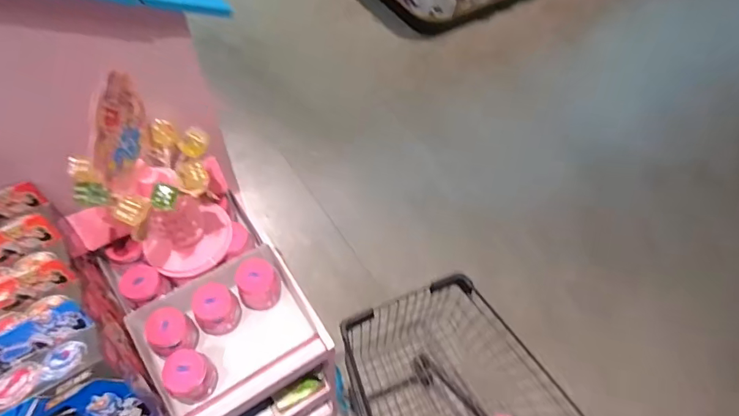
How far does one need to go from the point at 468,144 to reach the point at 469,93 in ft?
0.992

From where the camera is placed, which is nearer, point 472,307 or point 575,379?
point 472,307

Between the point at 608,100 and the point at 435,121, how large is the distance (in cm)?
86.1

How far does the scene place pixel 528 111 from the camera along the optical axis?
2.277 meters

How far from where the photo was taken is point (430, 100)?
2.411 metres

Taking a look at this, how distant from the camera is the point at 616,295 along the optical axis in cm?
170.9

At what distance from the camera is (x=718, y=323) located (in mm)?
1706

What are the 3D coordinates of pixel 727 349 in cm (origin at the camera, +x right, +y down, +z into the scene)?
(131.1, 51.6, 167.9)

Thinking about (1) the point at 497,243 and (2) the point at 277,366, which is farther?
(1) the point at 497,243

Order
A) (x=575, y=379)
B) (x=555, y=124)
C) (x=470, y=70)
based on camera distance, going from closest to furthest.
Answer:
(x=575, y=379)
(x=555, y=124)
(x=470, y=70)

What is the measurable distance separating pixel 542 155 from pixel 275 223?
4.117ft

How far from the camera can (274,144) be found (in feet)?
7.679

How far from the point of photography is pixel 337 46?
267.8cm

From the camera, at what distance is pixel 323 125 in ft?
7.944

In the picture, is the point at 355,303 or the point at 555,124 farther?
the point at 555,124

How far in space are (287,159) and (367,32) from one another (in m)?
0.967

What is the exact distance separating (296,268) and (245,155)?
2.370 ft

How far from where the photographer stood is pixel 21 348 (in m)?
0.508

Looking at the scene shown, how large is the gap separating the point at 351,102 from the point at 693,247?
1.676 metres

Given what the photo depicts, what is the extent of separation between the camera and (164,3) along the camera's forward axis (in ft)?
1.661

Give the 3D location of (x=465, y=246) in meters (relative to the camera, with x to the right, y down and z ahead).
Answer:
(0.431, 0.174, 2.053)

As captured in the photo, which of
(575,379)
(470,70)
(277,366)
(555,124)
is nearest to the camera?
(277,366)

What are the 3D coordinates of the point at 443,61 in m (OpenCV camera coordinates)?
(0.406, -0.801, 2.508)
